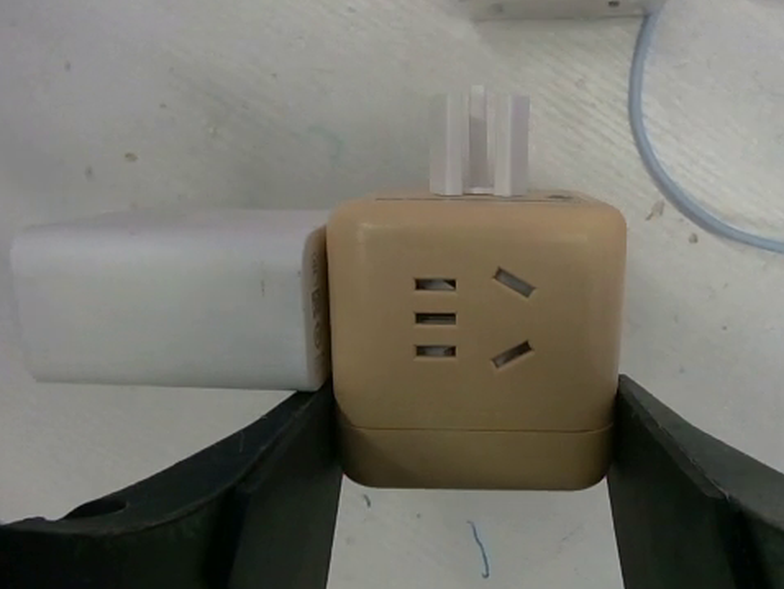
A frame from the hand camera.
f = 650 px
Q1. is the tan socket cube over 9.1 cm wide
A1. no

